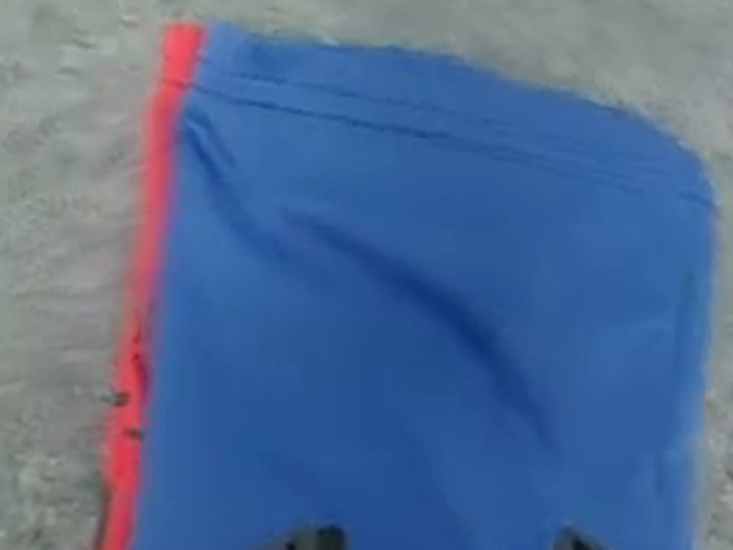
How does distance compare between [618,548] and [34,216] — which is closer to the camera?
[618,548]

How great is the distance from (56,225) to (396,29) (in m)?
0.12

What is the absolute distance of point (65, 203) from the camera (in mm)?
353

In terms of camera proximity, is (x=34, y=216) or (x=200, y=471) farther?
(x=34, y=216)

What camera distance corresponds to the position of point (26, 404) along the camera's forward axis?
33.3 centimetres

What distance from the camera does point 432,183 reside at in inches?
13.07

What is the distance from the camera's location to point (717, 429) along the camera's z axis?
0.38m

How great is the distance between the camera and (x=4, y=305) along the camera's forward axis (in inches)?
13.38

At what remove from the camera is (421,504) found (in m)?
0.31

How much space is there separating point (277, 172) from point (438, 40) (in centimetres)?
9.4

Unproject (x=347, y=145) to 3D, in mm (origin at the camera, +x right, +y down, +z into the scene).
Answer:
(-5, -34, 333)

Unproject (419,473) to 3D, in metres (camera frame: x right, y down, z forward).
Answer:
(0.013, 0.051, 0.316)

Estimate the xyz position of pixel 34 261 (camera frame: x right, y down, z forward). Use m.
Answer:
(-0.090, -0.003, 0.346)

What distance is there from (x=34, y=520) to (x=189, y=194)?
0.306 feet

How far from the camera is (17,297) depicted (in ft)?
1.12

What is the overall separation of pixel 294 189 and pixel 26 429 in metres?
0.10

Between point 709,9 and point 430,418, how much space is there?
0.636 ft

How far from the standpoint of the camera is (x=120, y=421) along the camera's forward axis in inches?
12.89

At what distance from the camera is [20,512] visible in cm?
32.3

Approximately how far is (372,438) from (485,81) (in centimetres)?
10.4
